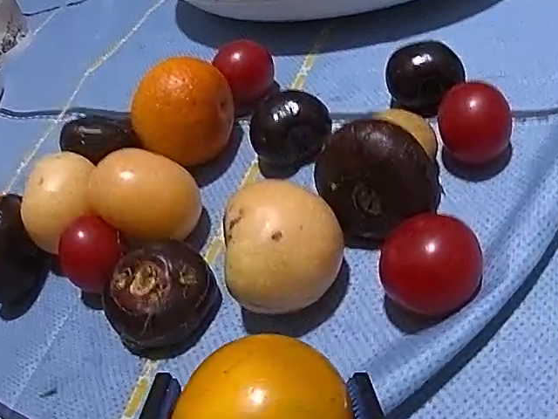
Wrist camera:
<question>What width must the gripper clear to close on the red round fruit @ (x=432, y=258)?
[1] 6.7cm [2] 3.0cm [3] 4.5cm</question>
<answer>[2] 3.0cm</answer>
